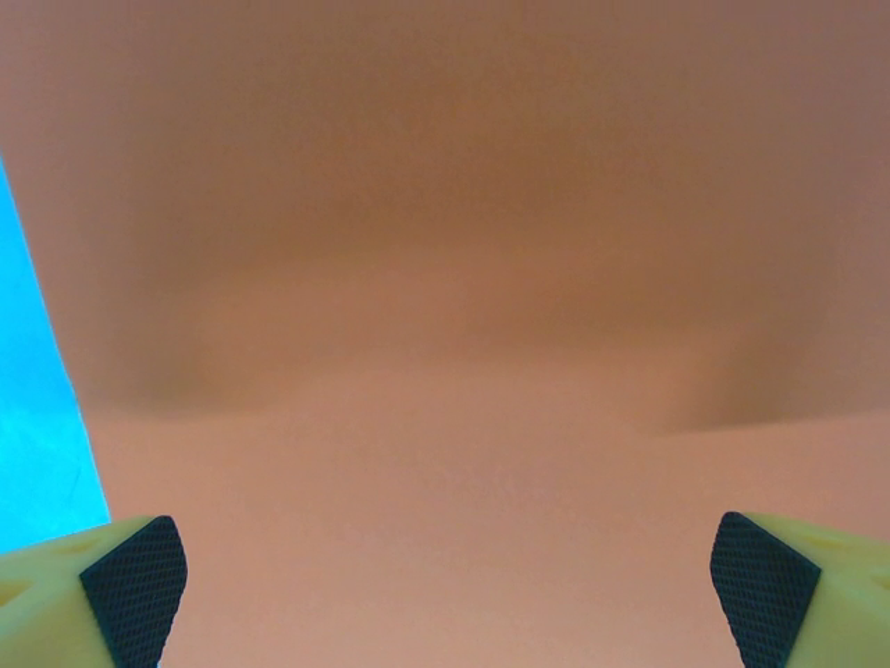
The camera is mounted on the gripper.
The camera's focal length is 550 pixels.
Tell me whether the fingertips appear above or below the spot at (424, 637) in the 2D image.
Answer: above
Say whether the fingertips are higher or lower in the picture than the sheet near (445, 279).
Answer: lower
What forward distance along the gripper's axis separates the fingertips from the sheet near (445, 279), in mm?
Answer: 27 millimetres
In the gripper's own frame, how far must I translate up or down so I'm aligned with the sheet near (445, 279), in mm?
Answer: 38 millimetres up
